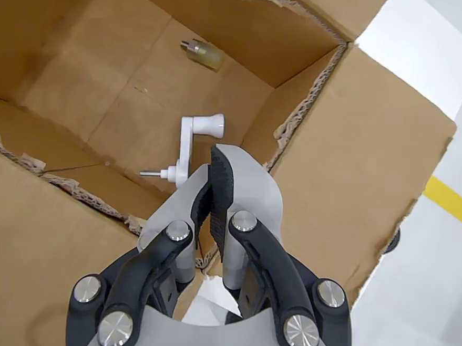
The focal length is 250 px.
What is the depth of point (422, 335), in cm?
109.0
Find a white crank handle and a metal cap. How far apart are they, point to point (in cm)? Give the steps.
White crank handle: at (188, 146), depth ≈ 33.1 cm
Metal cap: at (204, 54), depth ≈ 32.9 cm
Difference in the image plane ≈ 12.4 cm
Depth difference = 33.1 − 32.9 = 0.2 cm
Total distance = √(difference in the image plane² + depth difference²) = √(12.4² + 0.2²) = 12.4 cm
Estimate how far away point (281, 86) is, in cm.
33.0
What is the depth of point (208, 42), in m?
0.35
